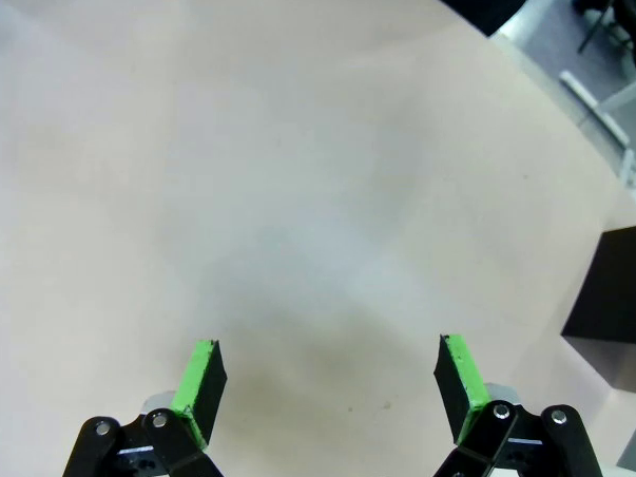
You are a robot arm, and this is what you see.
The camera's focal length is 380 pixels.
What's the depth of the black box at (612, 296) in this frame? Use a full sentence. Looking through the camera, the black box at (612, 296) is about 24 cm away.
Give me the depth of the spot at pixel (400, 32). Use a full sentence. The spot at pixel (400, 32) sits 29 cm from the camera.
Depth reading at the spot at pixel (438, 434)? Use a full sentence. From the viewpoint of this photo, the spot at pixel (438, 434) is 25 cm away.
How far into the scene is the spot at pixel (455, 366), counting from the camera? Use a full sentence. In camera coordinates, the spot at pixel (455, 366) has a depth of 11 cm.
Give me the range from the camera to the spot at pixel (291, 4). Use a full sentence. From the lens, the spot at pixel (291, 4) is about 28 cm away.
Of the spot at pixel (198, 409) and the spot at pixel (576, 72), which is a longer way from the camera? Use a full sentence. Comparing the spot at pixel (576, 72) and the spot at pixel (198, 409), the more distant object is the spot at pixel (576, 72).
